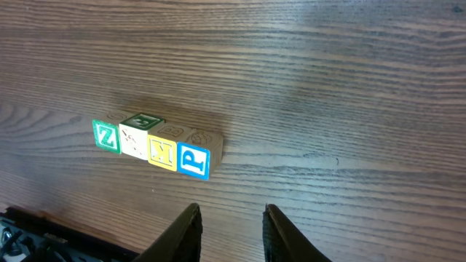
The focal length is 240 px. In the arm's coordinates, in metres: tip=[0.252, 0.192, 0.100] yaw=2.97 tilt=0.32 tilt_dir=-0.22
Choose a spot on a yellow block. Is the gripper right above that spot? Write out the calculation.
Yellow block: pixel (162, 146)
Spot straight below the gripper: (274, 121)
Offset right in the image ≈ -0.088 m
Offset up in the image ≈ -0.023 m
Image right, in the arm's axes = (cos(yaw), sin(yaw)) = (cos(2.97), sin(2.97)) = (-0.985, 0.171)
Image up, in the arm's axes = (-sin(yaw), cos(yaw)) = (-0.171, -0.985)
Move = offset right * image right + offset up * image up = -0.088 * (-0.985, 0.171) + (-0.023) * (-0.171, -0.985) = (0.091, 0.008) m
Goal = tip + move = (0.252, 0.192) + (0.091, 0.008) = (0.343, 0.200) m
Length of the move = sqrt(0.091^2 + 0.008^2) = 0.091 m
Lined up (within 0.02 m)? 0.091 >= 0.02, so no
